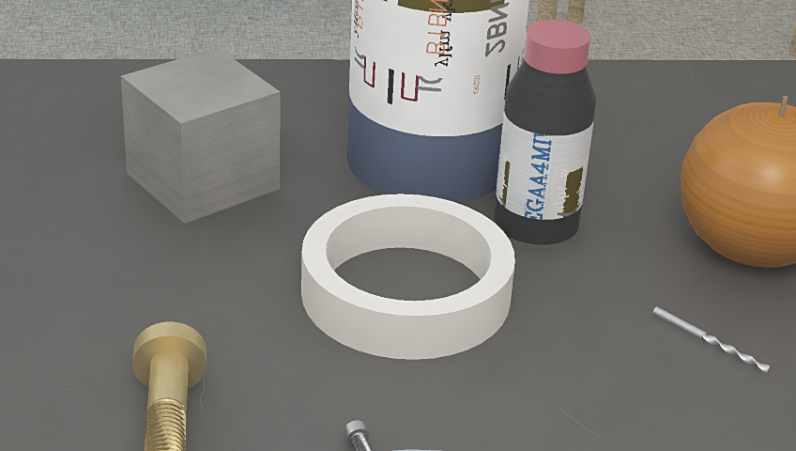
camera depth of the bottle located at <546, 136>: 700 millimetres.
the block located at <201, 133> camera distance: 714 millimetres.
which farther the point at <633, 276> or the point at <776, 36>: The point at <776, 36>.
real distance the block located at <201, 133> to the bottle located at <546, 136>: 165 millimetres.
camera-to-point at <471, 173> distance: 755 millimetres.
